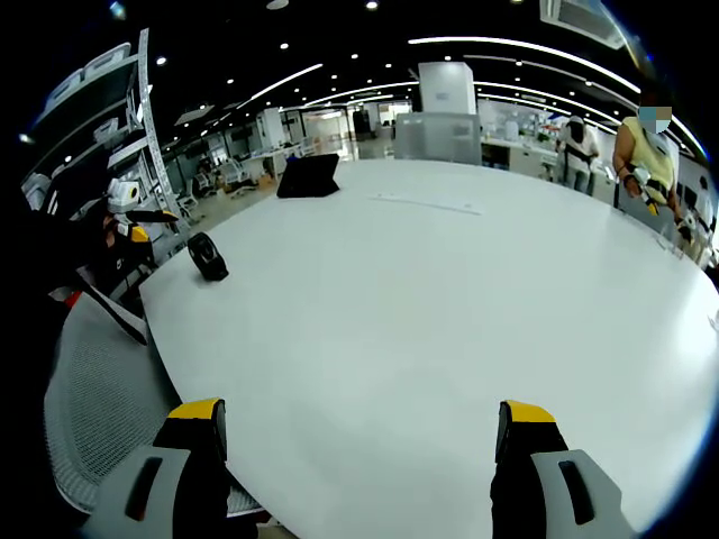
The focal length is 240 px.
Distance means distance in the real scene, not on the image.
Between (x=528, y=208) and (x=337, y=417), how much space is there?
583 mm

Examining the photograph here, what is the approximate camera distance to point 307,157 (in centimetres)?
70.3

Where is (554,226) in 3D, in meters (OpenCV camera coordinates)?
(0.410, -0.131, 0.375)

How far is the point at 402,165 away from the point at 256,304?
78.3 cm

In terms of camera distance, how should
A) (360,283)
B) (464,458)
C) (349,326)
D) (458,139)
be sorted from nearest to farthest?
(464,458), (349,326), (360,283), (458,139)

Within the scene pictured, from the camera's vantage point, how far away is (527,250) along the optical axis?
0.322m

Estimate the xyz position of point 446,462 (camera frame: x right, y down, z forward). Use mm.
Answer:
(65, 135, 140)

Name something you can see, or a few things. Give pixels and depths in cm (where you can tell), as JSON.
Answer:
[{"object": "mesh chair", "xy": [94, 393]}, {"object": "tape measure", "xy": [207, 256], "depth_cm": 38.4}]

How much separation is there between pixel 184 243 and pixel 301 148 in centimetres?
395.2

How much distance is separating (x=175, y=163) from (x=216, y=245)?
5.819 m

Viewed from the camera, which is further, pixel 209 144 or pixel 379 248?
pixel 209 144

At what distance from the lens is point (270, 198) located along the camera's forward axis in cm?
73.5

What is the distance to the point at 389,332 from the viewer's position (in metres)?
0.249

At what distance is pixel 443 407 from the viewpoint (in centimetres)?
17.7

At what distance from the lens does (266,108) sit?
415.5 cm

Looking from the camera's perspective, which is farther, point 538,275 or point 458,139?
point 458,139

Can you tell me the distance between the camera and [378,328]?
256mm

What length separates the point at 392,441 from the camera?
0.162m
